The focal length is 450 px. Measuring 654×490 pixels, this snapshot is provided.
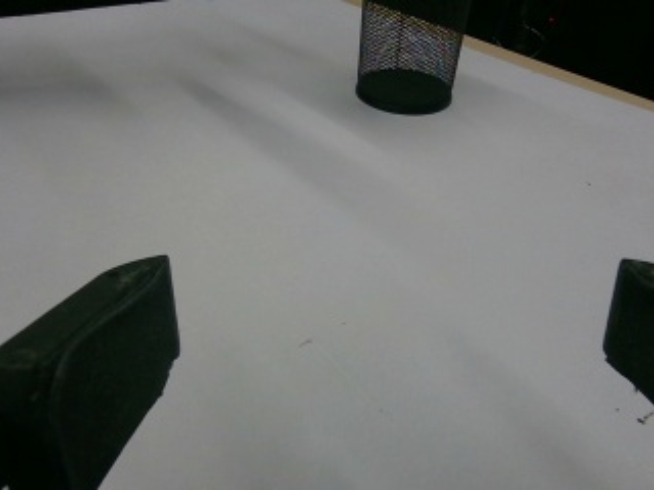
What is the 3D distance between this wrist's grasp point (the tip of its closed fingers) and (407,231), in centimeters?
13.7

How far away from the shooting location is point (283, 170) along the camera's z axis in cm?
28.8

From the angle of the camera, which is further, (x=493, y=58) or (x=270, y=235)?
(x=493, y=58)

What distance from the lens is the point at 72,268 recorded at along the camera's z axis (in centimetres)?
22.0

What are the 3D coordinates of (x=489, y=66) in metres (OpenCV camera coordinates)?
(0.165, -0.182, 0.440)

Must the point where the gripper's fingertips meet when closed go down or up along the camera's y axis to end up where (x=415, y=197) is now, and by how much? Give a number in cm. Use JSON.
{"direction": "up", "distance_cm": 3.6}

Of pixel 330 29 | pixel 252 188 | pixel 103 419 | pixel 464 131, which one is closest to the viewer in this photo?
pixel 103 419

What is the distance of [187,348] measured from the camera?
18.6cm

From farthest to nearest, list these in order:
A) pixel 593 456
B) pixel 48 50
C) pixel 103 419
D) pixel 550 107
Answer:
pixel 48 50 → pixel 550 107 → pixel 593 456 → pixel 103 419

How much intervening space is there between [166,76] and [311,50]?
15.0 centimetres

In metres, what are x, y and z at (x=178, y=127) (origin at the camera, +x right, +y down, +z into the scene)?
(-0.107, -0.085, 0.328)

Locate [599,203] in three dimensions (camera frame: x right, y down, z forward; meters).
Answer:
(0.172, -0.026, 0.268)

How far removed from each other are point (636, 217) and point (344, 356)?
20.6cm

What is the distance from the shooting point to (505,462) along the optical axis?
0.498ft

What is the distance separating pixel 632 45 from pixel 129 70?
1.70 meters

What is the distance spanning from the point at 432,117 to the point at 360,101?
62 mm

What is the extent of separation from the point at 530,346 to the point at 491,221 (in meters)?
0.09

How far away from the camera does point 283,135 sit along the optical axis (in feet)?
1.06

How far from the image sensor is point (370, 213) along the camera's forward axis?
10.08 inches

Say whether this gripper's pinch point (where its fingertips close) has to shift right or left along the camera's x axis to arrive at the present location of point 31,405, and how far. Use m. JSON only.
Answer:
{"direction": "left", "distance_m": 0.051}

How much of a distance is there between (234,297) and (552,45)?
1978mm

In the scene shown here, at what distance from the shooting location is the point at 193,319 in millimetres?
198

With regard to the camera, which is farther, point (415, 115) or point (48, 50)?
point (48, 50)

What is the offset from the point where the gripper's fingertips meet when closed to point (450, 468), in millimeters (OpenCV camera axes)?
(27, 71, 39)

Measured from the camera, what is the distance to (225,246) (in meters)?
0.23

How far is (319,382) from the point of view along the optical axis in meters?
0.17

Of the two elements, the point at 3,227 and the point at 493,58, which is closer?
the point at 3,227
